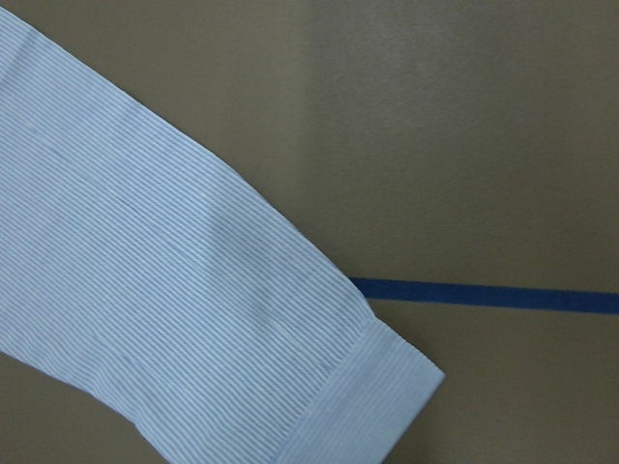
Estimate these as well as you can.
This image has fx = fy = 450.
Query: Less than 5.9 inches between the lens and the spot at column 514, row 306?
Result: no
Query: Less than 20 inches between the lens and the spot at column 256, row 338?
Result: yes
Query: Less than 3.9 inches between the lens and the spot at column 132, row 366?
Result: no
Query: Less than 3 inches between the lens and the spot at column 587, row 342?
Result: no
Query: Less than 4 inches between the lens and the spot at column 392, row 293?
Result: no
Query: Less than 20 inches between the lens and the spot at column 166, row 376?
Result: yes
